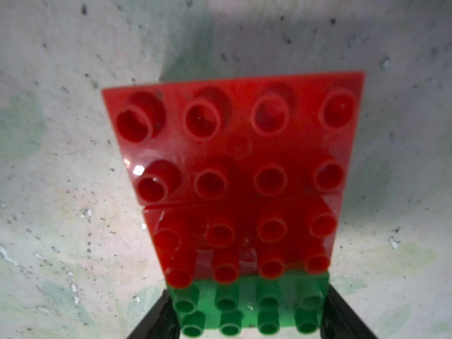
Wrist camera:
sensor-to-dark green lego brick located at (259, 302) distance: 2.9 inches
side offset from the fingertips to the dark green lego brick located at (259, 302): right 0.2 inches
